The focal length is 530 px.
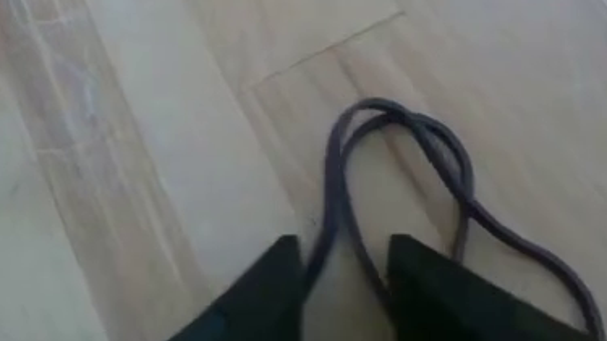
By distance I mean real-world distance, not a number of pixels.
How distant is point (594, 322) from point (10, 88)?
4.93 inches

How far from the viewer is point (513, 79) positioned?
0.368 feet

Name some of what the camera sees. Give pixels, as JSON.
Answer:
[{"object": "dark rubber band", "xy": [420, 172]}]

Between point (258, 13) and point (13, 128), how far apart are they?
0.056 m

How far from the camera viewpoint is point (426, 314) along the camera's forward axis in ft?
0.271

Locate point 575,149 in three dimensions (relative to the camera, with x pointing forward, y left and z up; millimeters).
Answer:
(109, -56, 4)

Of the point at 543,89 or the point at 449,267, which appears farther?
the point at 543,89

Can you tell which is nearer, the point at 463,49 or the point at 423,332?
the point at 423,332

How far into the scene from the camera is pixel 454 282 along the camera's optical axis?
82 mm

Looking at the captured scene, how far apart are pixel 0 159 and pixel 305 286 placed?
0.216 feet

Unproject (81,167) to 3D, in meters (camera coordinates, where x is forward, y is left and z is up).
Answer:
(0.104, 0.044, 0.001)

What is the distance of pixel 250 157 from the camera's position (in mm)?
106

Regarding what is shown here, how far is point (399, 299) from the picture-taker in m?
0.097

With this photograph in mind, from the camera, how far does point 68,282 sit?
0.099 meters

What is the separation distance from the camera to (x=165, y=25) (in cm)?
11.2

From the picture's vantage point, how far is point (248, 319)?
70 mm

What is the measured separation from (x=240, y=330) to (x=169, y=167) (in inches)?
1.86
